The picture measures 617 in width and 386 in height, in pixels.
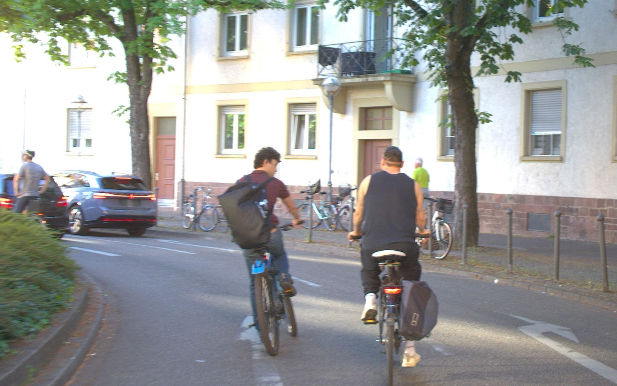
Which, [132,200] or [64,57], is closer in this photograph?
[132,200]

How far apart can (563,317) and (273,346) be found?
4.32 metres

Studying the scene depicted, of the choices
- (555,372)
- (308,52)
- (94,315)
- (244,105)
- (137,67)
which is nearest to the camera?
(555,372)

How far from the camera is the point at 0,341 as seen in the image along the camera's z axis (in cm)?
745

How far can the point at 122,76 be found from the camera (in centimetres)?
3190

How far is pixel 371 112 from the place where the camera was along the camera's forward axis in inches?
1203

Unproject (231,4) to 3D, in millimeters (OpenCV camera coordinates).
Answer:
(-2068, -5062, 30384)

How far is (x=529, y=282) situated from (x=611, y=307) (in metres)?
2.63

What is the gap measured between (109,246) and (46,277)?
11.8 meters

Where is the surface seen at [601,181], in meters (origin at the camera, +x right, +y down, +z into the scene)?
(6.30, -0.16, 23.48)

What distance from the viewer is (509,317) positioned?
40.1ft

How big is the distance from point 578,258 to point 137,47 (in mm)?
16129

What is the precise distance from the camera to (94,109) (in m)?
38.3

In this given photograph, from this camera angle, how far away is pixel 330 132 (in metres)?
31.6

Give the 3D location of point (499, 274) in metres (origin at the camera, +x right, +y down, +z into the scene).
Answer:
(3.03, 1.33, 17.30)

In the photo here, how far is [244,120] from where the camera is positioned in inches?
1355

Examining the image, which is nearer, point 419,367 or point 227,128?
point 419,367

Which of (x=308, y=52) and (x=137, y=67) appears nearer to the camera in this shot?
(x=308, y=52)

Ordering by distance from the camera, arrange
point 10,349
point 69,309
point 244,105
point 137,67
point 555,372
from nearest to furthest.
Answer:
point 10,349, point 555,372, point 69,309, point 244,105, point 137,67

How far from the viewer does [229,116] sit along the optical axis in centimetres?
3478

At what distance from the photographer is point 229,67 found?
3464 cm

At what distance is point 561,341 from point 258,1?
2067cm

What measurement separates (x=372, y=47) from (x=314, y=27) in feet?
9.64
